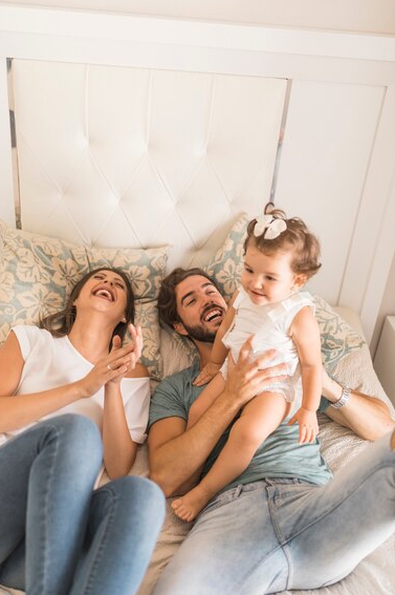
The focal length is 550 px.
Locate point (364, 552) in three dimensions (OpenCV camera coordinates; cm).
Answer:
(36, 55, 118)

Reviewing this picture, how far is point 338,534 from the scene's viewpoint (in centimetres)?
117

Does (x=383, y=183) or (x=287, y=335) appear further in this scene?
(x=383, y=183)

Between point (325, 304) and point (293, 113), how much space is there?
67 cm

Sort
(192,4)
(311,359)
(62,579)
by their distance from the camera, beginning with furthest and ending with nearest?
(192,4) → (311,359) → (62,579)

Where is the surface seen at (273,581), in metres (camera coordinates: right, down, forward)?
(0.16, 0.61, 1.18)

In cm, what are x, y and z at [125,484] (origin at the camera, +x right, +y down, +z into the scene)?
(-14, 36, 105)

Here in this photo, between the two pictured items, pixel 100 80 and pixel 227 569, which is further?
pixel 100 80

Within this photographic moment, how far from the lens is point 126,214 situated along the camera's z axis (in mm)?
2012

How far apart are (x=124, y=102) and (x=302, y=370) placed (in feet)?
3.55

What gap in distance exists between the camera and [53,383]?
5.05ft

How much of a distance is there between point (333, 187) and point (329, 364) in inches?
26.9

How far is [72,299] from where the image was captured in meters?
1.73

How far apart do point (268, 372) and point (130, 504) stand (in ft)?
1.80

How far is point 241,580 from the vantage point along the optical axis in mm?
1137

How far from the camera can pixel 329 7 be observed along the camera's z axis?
1.83m

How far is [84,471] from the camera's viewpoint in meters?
1.05

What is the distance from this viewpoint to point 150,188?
197cm

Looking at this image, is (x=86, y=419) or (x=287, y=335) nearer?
(x=86, y=419)

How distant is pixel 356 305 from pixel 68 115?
1312mm

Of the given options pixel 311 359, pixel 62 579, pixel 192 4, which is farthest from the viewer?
pixel 192 4

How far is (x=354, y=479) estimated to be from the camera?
46.0 inches

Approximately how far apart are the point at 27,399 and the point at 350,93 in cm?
145
